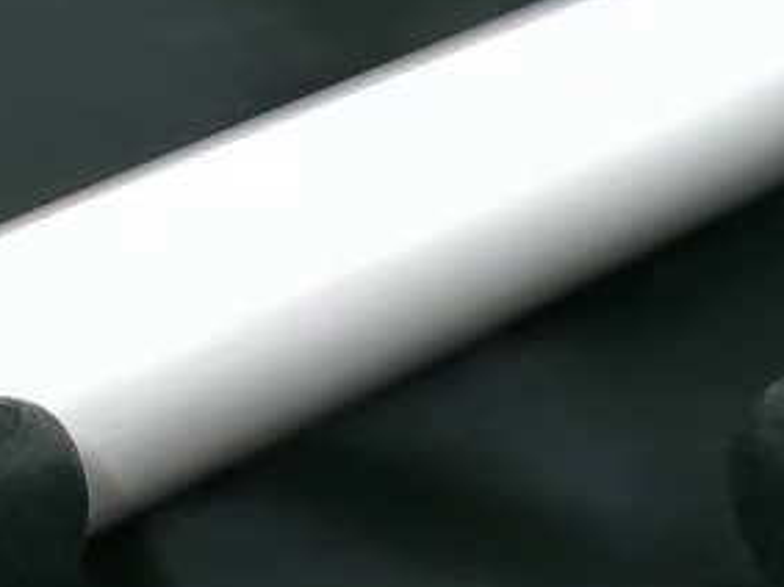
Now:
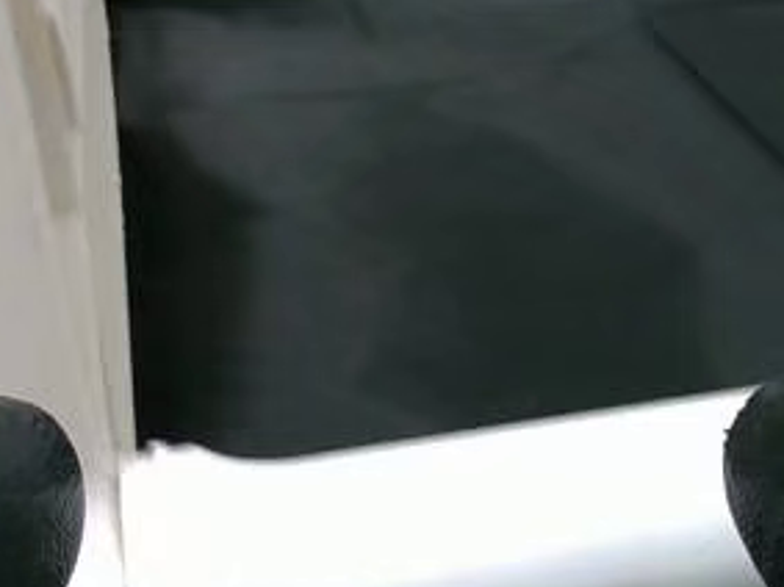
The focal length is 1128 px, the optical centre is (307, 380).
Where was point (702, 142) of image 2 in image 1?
out of view
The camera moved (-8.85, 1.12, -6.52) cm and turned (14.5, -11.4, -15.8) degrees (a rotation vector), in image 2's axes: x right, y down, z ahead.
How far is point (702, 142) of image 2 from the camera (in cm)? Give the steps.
Same point in image 1: out of view, so can't triangulate
Estimated depth ≈ 30.8 cm
